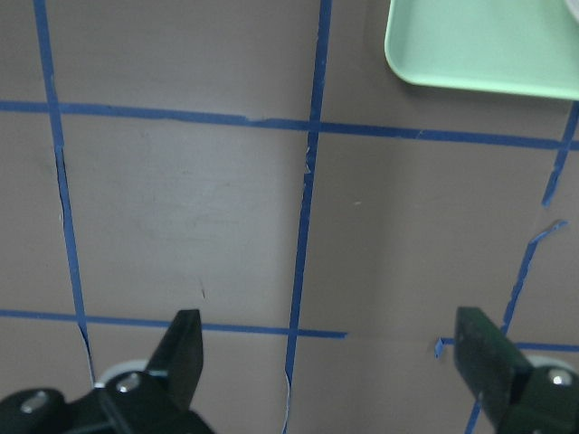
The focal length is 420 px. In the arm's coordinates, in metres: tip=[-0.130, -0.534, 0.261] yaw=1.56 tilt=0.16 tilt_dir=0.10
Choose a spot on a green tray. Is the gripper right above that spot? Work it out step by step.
Green tray: at (491, 45)
Going straight down, the gripper lands at: (309, 158)
Gap right in the picture ≈ 0.161 m
Gap up in the picture ≈ 0.098 m
Picture right, in the arm's axes = (cos(yaw), sin(yaw)) = (cos(1.56), sin(1.56)) = (0.011, 1.000)
Picture up, in the arm's axes = (-sin(yaw), cos(yaw)) = (-1.000, 0.011)
Move = gap right · picture right + gap up · picture up = 0.161 · (0.011, 1.000) + 0.098 · (-1.000, 0.011) = (-0.096, 0.162) m
Goal = tip + move = (-0.130, -0.534) + (-0.096, 0.162) = (-0.226, -0.372) m
Distance to move = √((-0.096)² + 0.162²) = 0.188 m
Lined up (within 0.02 m)? 0.188 ≥ 0.02, so no
